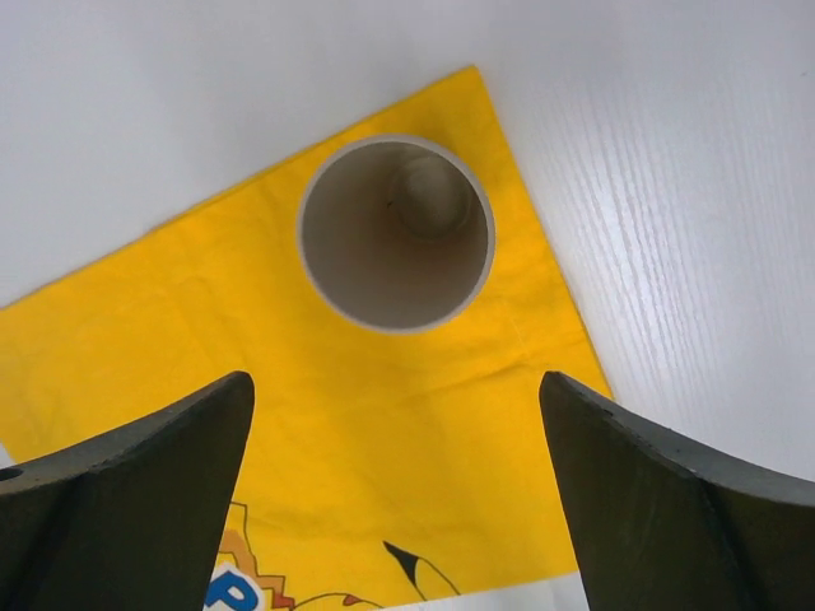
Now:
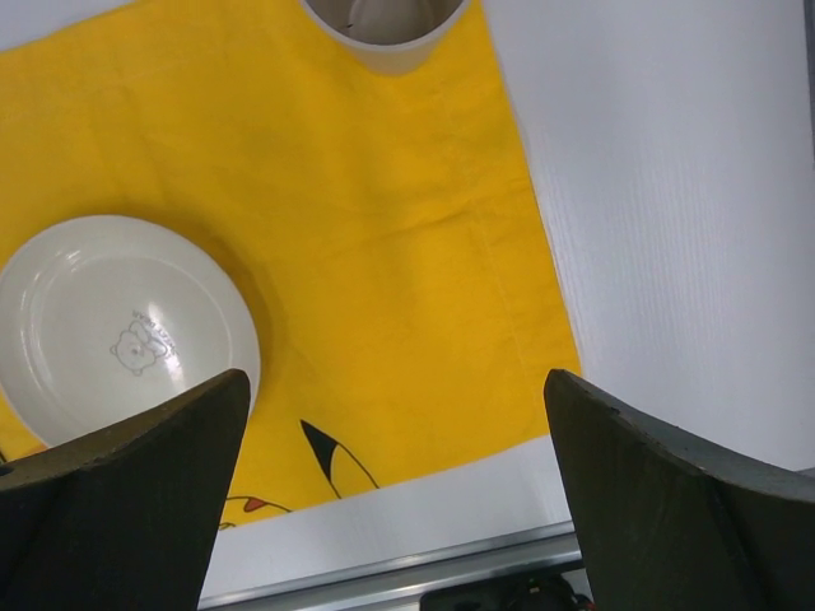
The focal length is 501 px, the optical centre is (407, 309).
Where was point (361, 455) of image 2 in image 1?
[441, 567]
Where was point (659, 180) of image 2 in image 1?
[730, 323]
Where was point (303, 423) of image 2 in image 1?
[386, 543]
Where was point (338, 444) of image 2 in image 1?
[419, 558]
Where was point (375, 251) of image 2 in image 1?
[435, 402]
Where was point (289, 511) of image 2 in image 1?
[381, 607]
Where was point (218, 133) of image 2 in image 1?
[283, 308]
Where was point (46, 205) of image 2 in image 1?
[155, 372]
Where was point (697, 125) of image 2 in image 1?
[774, 265]
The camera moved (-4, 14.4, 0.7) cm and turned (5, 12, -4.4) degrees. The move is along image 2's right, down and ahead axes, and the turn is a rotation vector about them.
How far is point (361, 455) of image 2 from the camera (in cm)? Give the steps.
In image 1: (441, 567)
Lens distortion: small
Corrected for the turn = (441, 567) rotated by (-5, -12, 4.4) degrees = (312, 627)
Shift in y = 627 - 455 = 172 px
Pixels from centre = 627 - 309 = 318 px
Depth = (focal length · move down - pixels from centre · move ahead) / shift = (501 · 14.4 - 318 · 0.7) / 172 = (7214.4 - 222.6) / 172 = 6991.8 / 172 = 40.6 cm
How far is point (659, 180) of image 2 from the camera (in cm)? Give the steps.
In image 1: (730, 323)
Lens distortion: small
Corrected for the turn = (730, 323) rotated by (-5, -12, 4.4) degrees = (596, 382)
Shift in y = 382 - 180 = 202 px
Pixels from centre = 382 - 309 = 73 px
Depth = (focal length · move down - pixels from centre · move ahead) / shift = (501 · 14.4 - 73 · 0.7) / 202 = (7214.4 - 51.1) / 202 = 7163.3 / 202 = 35.5 cm
